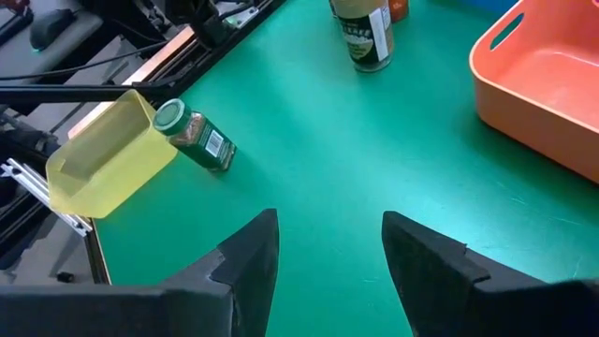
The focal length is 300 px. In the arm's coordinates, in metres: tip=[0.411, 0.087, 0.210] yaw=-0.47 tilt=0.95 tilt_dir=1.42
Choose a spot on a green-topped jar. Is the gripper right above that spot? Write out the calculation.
Green-topped jar: pixel (195, 136)
Spot straight below the gripper: (405, 295)
Gap right in the picture: about -0.200 m
Gap up in the picture: about 0.174 m
Picture right, in the arm's axes = (cos(yaw), sin(yaw)) = (cos(-0.47), sin(-0.47)) = (0.892, -0.453)
Picture up, in the arm's axes = (-sin(yaw), cos(yaw)) = (0.453, 0.892)
Move = gap right * picture right + gap up * picture up = -0.200 * (0.892, -0.453) + 0.174 * (0.453, 0.892) = (-0.100, 0.246) m
Target = tip + move = (0.411, 0.087) + (-0.100, 0.246) = (0.311, 0.333) m
Distance to move = sqrt((-0.100)^2 + 0.246^2) = 0.266 m
Lined up (within 0.02 m)? 0.266 >= 0.02, so no
